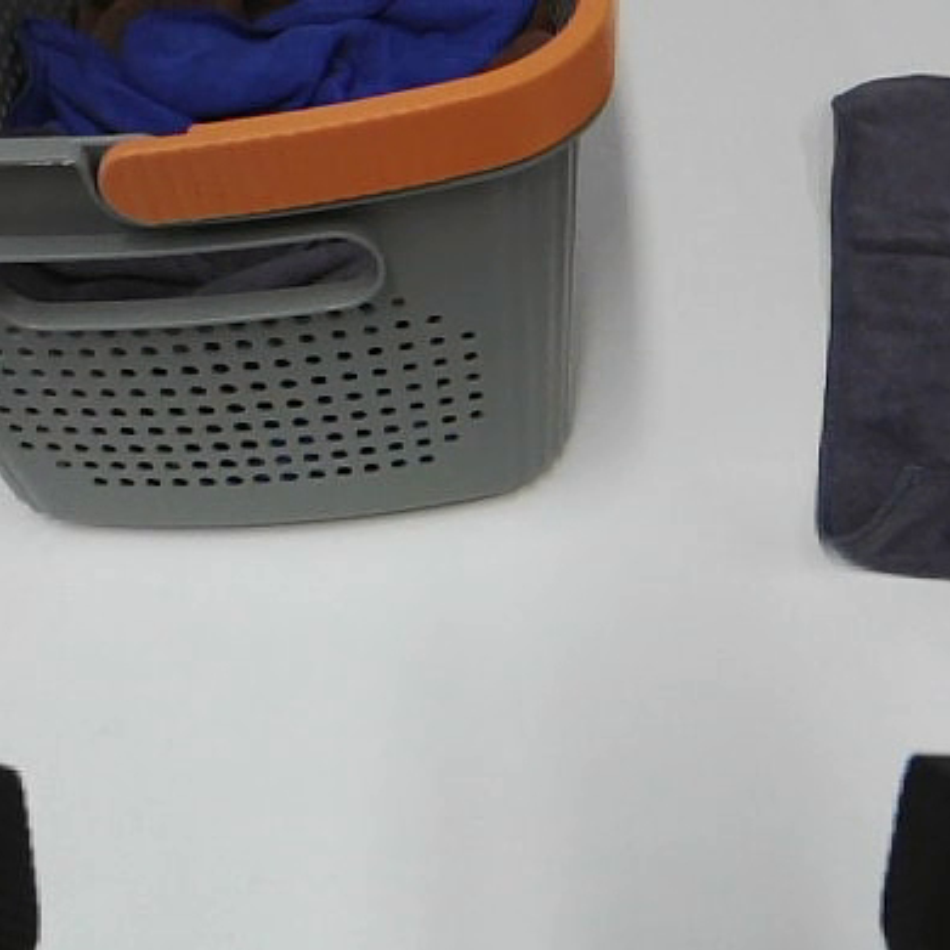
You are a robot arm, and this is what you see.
lateral gap from the jaws to the grey basket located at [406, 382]: 13 mm left
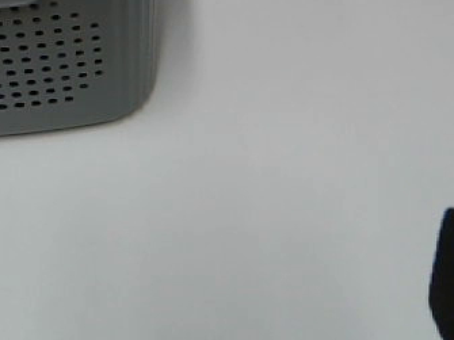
lateral gap from the jaws to the grey basket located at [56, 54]: 62 mm left
